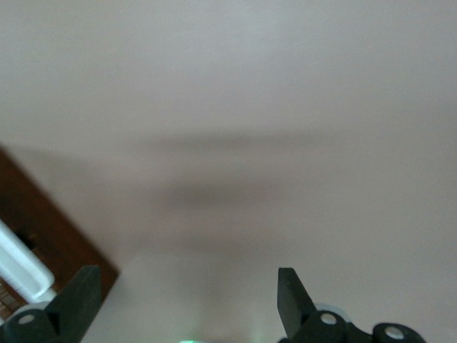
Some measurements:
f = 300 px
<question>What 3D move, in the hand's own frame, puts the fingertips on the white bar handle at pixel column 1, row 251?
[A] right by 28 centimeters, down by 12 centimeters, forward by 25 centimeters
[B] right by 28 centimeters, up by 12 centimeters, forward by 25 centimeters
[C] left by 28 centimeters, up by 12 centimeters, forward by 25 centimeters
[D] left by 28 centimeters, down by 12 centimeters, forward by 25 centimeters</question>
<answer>D</answer>
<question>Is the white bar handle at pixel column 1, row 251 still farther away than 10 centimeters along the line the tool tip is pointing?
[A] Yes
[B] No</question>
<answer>A</answer>
